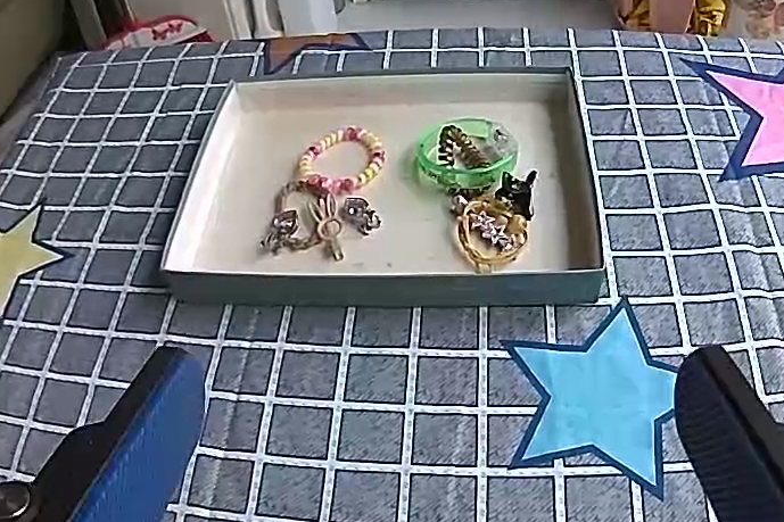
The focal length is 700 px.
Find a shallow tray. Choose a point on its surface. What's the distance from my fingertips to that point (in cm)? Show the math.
Where the fingertips would meet: pixel (441, 365), depth ≈ 12.9 cm
Shallow tray: pixel (256, 138), depth ≈ 57.9 cm
Ahead = object depth − fingertip depth = 57.9 − 12.9 = 45.0 cm
Right of the fingertips ≈ -15.2 cm
Down from the fingertips ≈ -6.6 cm
Distance = √(ahead² + right² + down²) = √(45.0² + (-15.2)² + (-6.6)²) = 48.0 cm
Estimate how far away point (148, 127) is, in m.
0.605
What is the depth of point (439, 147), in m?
0.521
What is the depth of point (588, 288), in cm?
43.2
